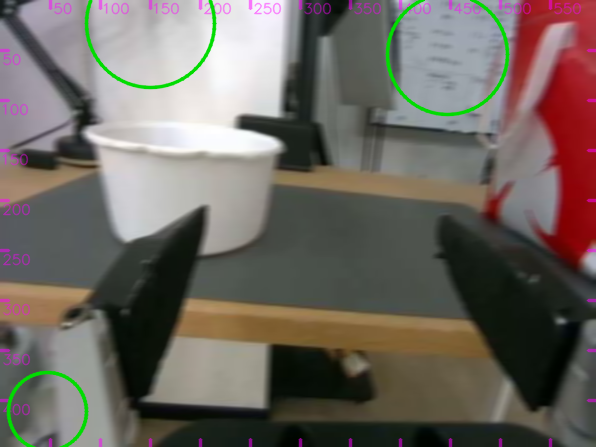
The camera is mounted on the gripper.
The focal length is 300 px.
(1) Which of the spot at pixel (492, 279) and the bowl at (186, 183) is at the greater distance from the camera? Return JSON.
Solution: {"estimate": "bowl at (186, 183)"}
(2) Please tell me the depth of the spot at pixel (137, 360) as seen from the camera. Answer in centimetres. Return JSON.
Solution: {"estimate_cm": 8}
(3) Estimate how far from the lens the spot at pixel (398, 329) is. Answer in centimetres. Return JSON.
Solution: {"estimate_cm": 29}
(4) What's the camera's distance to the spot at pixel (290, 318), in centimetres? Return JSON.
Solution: {"estimate_cm": 29}
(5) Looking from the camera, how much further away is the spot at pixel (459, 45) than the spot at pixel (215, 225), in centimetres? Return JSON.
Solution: {"estimate_cm": 235}
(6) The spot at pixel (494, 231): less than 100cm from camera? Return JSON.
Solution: {"estimate": true}
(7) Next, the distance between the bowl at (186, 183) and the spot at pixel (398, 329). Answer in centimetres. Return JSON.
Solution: {"estimate_cm": 24}
